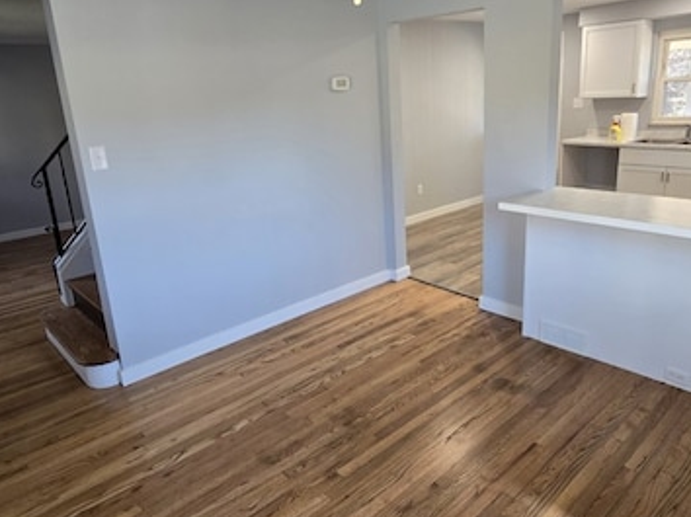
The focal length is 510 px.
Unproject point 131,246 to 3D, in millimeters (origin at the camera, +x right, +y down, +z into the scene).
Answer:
(-1166, -75, 2882)

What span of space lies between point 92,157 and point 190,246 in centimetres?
74

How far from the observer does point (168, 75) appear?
111 inches

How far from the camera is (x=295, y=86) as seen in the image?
3.35m

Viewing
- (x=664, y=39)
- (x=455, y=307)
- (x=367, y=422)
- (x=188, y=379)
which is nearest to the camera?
(x=367, y=422)

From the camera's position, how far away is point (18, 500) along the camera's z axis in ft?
7.38

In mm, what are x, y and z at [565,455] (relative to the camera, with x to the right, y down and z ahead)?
(960, 849, 2219)

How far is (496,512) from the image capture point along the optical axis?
1972 millimetres

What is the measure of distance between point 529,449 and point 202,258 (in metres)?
2.10

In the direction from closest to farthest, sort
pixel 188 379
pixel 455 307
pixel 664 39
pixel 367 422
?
pixel 367 422, pixel 188 379, pixel 455 307, pixel 664 39

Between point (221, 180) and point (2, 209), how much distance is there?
15.3 feet

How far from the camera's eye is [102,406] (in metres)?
2.87

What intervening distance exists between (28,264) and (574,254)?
17.3ft

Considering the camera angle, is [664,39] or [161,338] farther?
[664,39]

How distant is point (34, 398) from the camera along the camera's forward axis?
9.86 ft

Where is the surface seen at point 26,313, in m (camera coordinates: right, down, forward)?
(-2.53, 0.42, 4.24)

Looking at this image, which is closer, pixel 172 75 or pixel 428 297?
pixel 172 75

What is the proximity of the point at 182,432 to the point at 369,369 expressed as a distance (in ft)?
3.42

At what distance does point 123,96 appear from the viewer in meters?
2.69

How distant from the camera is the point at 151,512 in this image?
84.0 inches

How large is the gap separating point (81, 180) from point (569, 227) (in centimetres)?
263

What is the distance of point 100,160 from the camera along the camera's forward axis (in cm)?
268

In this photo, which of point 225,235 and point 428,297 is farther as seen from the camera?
point 428,297
